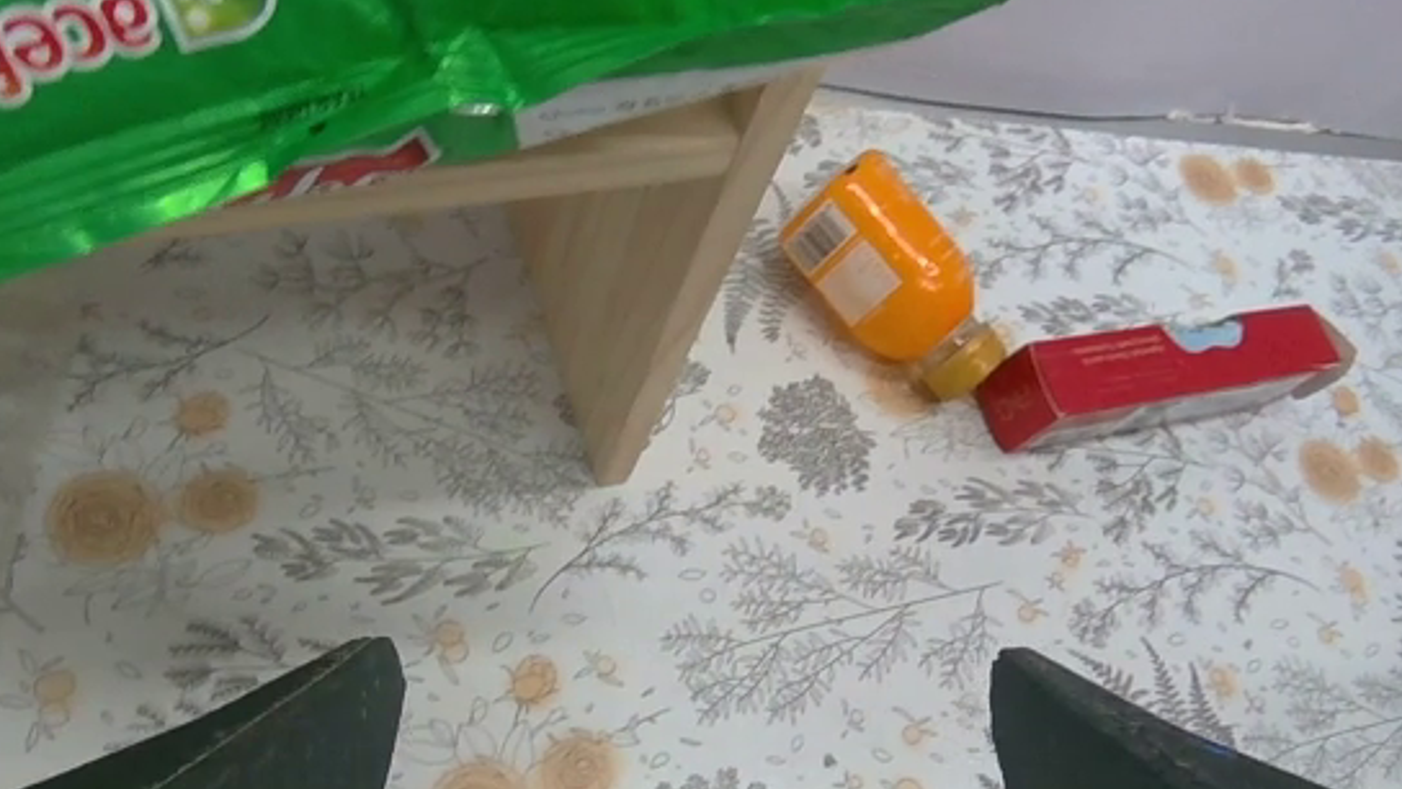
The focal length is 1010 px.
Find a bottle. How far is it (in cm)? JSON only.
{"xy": [880, 259], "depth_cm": 45.9}
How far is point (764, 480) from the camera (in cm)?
46.5
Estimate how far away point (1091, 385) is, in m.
0.475
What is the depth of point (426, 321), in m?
0.450
